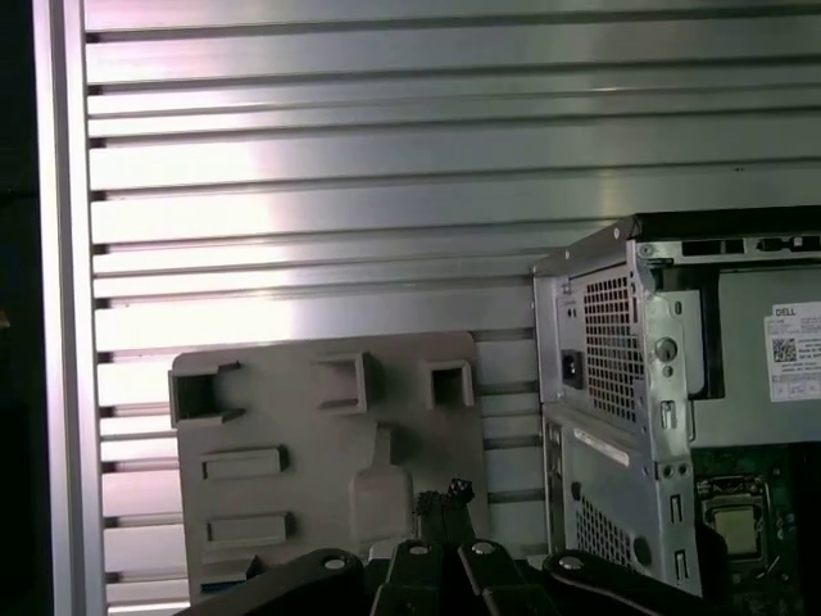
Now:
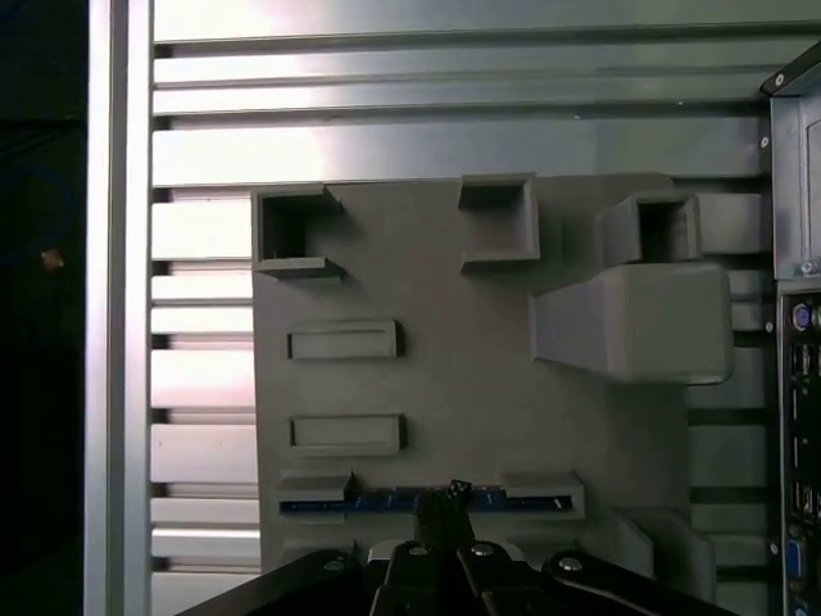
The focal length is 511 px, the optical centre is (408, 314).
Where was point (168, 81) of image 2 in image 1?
[105, 271]
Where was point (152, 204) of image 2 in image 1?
[97, 365]
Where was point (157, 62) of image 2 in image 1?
[95, 257]
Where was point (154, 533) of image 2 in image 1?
[109, 610]
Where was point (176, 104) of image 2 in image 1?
[112, 289]
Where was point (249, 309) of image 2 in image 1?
[174, 440]
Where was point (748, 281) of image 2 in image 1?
[528, 401]
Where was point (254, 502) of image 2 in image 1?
[183, 581]
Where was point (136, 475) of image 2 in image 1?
[94, 567]
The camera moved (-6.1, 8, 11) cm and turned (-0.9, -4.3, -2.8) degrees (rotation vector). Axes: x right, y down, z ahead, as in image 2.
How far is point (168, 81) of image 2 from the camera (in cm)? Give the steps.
In image 1: (105, 271)
Lens distortion: small
Without the rotation = (105, 271) rotated by (0.9, 4.3, 2.8) degrees = (157, 251)
Disparity in y = 251 - 81 = 170 px
Pixels from centre = 251 - 314 = -63 px
Depth = (focal length × move down - pixels from centre × move ahead) / disparity = (511 × 8 - (-63) × 11) / 170 = (4088 - (-693)) / 170 = 4781 / 170 = 28.1 cm
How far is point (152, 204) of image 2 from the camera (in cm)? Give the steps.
In image 1: (97, 365)
Lens distortion: small
Without the rotation = (97, 365) rotated by (0.9, 4.3, 2.8) degrees = (146, 341)
Disparity in y = 341 - 204 = 137 px
Pixels from centre = 341 - 314 = 27 px
Depth = (focal length × move down - pixels from centre × move ahead) / disparity = (511 × 8 - 27 × 11) / 137 = (4088 - 297) / 137 = 3791 / 137 = 27.7 cm
